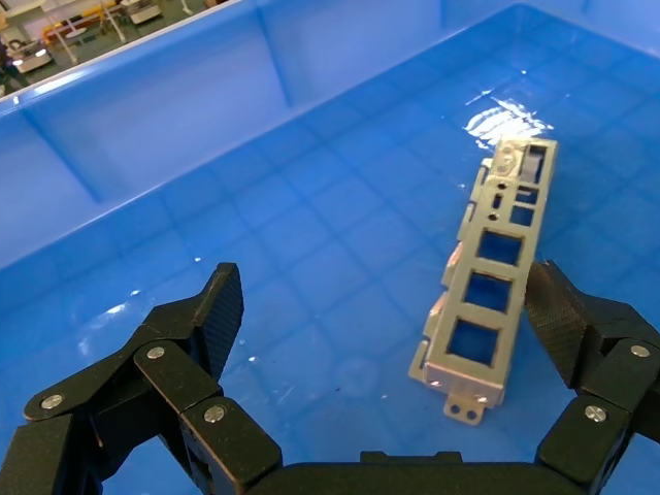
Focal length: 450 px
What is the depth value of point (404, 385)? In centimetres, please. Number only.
17.5
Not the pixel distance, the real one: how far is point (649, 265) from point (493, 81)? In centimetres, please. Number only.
14.7
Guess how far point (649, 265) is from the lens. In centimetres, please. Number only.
17.9
